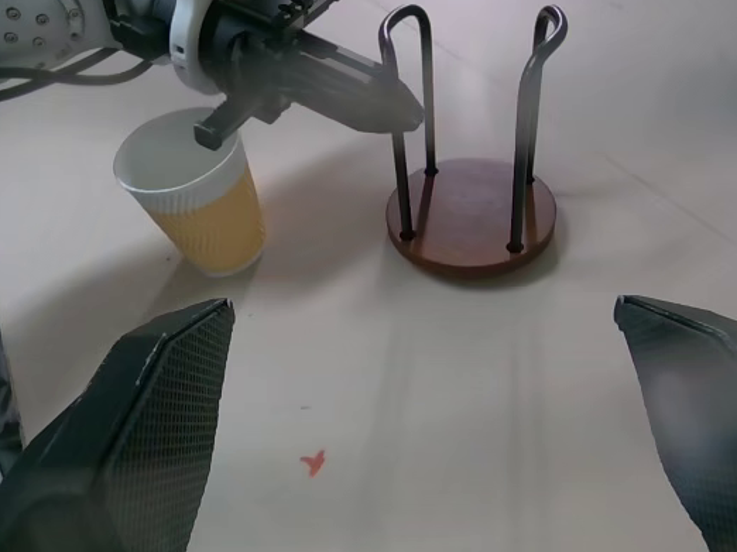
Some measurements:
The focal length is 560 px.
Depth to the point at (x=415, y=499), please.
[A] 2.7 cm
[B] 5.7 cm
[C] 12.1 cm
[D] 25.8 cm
D
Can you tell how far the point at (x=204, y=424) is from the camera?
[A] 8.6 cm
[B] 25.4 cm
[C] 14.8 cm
A
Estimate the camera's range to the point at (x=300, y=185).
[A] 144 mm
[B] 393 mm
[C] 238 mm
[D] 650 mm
B
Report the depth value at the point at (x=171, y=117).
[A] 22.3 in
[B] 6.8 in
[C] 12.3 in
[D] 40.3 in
C
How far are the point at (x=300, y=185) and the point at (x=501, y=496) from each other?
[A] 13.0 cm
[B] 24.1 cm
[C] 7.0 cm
B
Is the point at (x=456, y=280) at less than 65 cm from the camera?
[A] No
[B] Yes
B
